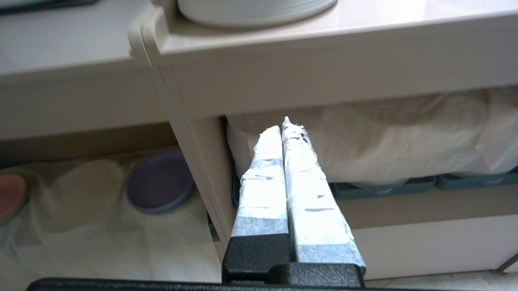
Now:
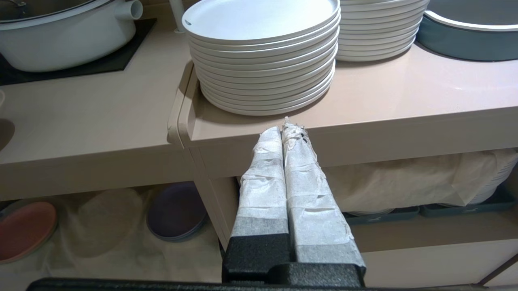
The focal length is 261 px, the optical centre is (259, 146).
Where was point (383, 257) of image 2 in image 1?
[395, 234]
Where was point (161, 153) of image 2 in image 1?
[122, 73]
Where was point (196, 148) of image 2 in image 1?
[168, 67]
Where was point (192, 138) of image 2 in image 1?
[161, 49]
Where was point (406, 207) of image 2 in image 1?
[421, 178]
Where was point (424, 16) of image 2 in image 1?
out of view
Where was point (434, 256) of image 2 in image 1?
[452, 233]
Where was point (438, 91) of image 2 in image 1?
out of view
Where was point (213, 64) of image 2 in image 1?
out of view
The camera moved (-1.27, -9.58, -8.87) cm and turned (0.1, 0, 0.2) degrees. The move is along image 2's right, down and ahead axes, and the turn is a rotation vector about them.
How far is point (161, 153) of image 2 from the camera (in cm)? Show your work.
Match in image 1: (122, 73)
Lens distortion: small
Without the rotation = (122, 73) rotated by (-0.1, 0, -0.2) degrees = (122, 74)
Shift in y = 74 - 153 = -79 px
Pixels from centre = 74 - 146 = -72 px
Depth = (focal length * move down - pixels from centre * move ahead) / shift = (261 * (-9.58) - (-72) * (-8.87)) / (-79) = (-2500.38 - 638.64) / (-79) = -3139.02 / (-79) = 39.7 cm
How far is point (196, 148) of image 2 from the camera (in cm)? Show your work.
Match in image 1: (168, 67)
Lens distortion: small
Without the rotation = (168, 67) rotated by (-0.1, 0, -0.2) degrees = (168, 68)
Shift in y = 68 - 148 = -80 px
Pixels from centre = 68 - 146 = -78 px
Depth = (focal length * move down - pixels from centre * move ahead) / shift = (261 * (-9.58) - (-78) * (-8.87)) / (-80) = (-2500.38 - 691.86) / (-80) = -3192.24 / (-80) = 39.9 cm
